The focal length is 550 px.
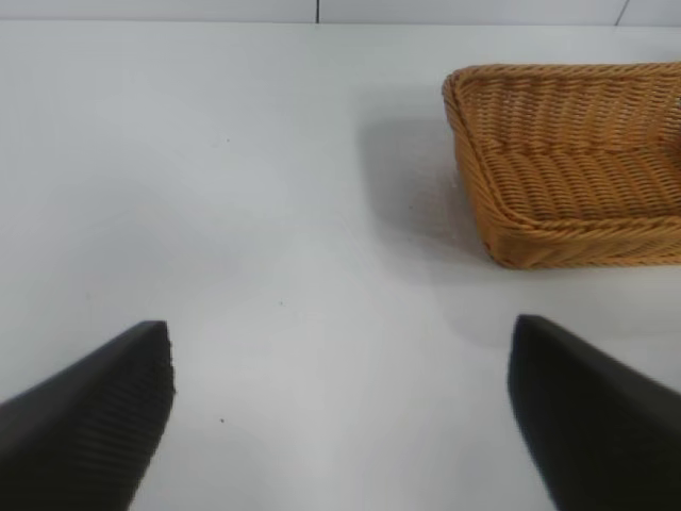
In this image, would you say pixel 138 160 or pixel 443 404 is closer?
pixel 443 404

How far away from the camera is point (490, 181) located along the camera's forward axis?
0.401 m

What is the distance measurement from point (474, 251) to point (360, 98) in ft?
0.727

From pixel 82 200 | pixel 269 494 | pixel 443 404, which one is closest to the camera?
pixel 269 494

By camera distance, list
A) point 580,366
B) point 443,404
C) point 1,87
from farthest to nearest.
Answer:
point 1,87
point 443,404
point 580,366

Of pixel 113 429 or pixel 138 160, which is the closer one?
pixel 113 429

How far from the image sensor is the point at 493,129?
520 millimetres

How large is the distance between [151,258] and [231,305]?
0.081m

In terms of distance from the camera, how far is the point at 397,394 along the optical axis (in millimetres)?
389

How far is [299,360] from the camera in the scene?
0.400 m

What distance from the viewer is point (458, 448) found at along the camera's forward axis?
36.8 cm

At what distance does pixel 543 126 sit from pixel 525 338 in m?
0.449

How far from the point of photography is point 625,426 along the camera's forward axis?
0.080m

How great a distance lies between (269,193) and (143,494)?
0.852ft

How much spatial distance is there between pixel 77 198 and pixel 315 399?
277 millimetres

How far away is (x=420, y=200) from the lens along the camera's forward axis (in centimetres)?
50.3

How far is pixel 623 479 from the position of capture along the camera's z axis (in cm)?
8.1

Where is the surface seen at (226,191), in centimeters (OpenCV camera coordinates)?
(-10.9, -4.5, 49.6)

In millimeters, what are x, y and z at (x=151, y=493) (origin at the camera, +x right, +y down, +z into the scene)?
(-120, 155, 340)

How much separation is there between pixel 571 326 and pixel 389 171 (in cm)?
21.0

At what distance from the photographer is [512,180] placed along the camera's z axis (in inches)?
19.58

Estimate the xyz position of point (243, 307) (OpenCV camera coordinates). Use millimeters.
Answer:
(-80, 51, 424)

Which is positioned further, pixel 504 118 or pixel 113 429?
pixel 504 118
